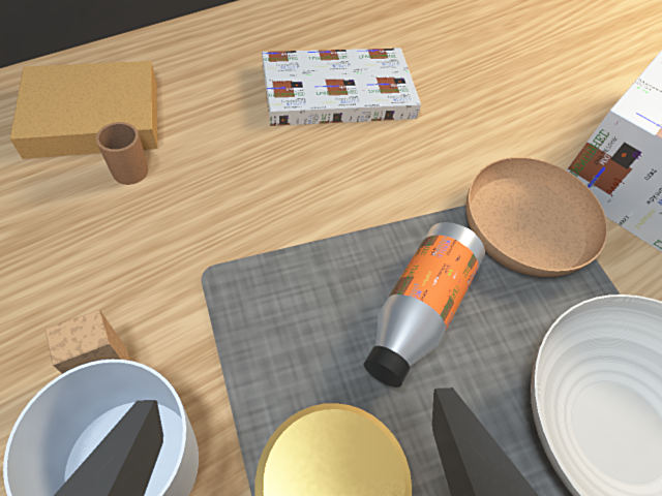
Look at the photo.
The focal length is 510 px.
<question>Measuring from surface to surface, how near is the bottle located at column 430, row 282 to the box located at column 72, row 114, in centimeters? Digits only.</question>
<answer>26</answer>
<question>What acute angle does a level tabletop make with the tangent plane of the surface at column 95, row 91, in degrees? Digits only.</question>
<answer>0</answer>
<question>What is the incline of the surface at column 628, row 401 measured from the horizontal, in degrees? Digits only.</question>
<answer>0</answer>
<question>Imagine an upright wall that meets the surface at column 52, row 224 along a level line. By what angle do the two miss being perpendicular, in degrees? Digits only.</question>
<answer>0</answer>
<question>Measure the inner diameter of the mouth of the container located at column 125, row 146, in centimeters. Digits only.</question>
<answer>3</answer>
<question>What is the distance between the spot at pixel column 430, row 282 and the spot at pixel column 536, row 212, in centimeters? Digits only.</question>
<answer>17</answer>
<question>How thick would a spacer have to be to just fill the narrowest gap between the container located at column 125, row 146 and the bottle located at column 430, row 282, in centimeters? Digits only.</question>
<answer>24</answer>
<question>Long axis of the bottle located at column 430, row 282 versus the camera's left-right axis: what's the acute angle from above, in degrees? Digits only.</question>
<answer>59</answer>
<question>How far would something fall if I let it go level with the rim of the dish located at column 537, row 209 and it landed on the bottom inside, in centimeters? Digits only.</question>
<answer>2</answer>
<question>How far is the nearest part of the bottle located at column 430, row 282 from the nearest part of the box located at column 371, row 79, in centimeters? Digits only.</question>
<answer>15</answer>
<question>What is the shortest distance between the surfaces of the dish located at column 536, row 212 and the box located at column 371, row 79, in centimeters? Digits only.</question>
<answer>10</answer>
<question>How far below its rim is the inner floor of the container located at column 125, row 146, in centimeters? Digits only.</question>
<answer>4</answer>
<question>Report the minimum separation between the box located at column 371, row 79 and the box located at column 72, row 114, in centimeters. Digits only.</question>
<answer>11</answer>
